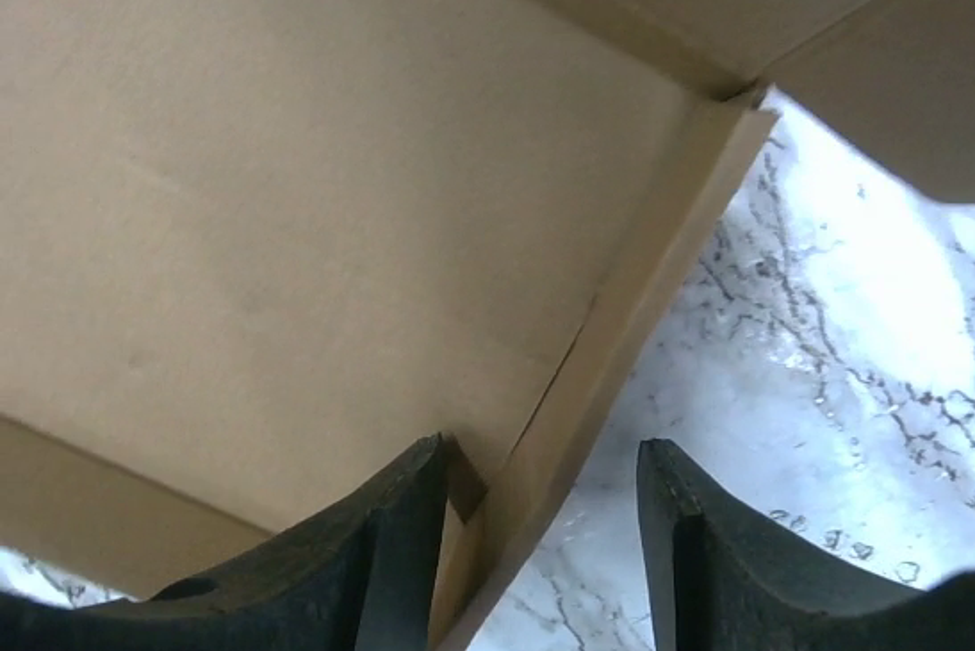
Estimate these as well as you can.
Operator: Are the gripper fingertips closer than 0.04 m to the box located at [350, 195]? Return a boolean.
Robot: False
